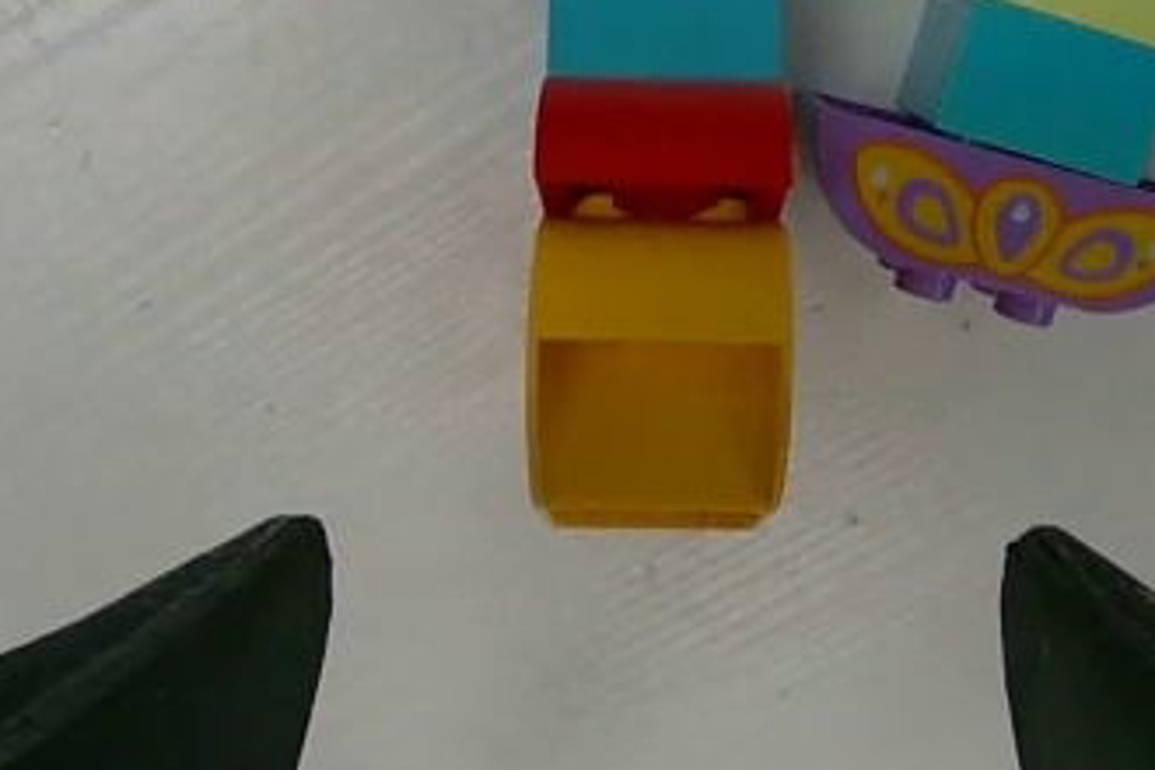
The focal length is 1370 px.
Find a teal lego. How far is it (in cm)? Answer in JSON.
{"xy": [659, 15], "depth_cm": 18.5}
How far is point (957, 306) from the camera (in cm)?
23.2
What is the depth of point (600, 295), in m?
0.164
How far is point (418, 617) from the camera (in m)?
0.244
